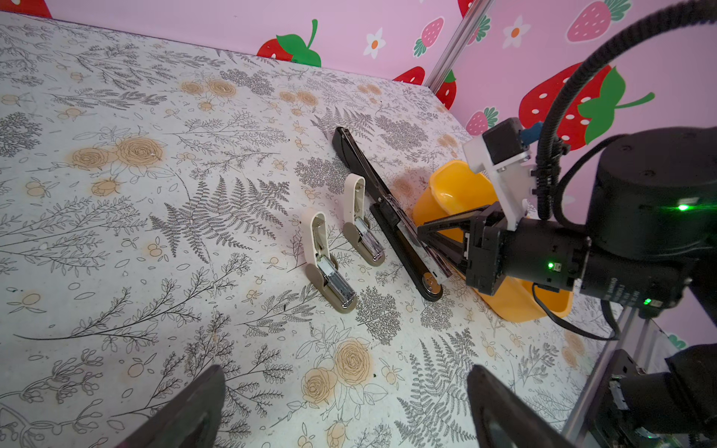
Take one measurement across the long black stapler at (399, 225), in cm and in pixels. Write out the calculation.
Actual size ≈ 28.2 cm
Opposite edges: (338, 127), (442, 293)
Size in pixels = √((442 − 338)² + (293 − 127)²) = 196 px
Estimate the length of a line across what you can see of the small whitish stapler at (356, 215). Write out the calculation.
Actual size ≈ 10.5 cm
Opposite edges: (346, 178), (370, 264)
Size in pixels = √((370 − 346)² + (264 − 178)²) = 89 px
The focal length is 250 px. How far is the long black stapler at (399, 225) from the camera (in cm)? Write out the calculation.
Depth = focal length × actual size ÷ size in pixels = 250 × 28.2 ÷ 196 = 36.0 cm
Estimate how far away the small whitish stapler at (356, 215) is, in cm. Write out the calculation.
Depth = focal length × actual size ÷ size in pixels = 250 × 10.5 ÷ 89 = 29.5 cm
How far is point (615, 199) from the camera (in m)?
0.156
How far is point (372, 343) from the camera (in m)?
0.268
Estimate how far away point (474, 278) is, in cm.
25.0
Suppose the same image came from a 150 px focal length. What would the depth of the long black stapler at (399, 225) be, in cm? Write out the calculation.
Depth = focal length × actual size ÷ size in pixels = 150 × 28.2 ÷ 196 = 21.6 cm
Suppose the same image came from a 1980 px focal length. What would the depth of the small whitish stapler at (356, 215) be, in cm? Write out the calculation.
Depth = focal length × actual size ÷ size in pixels = 1980 × 10.5 ÷ 89 = 233.6 cm
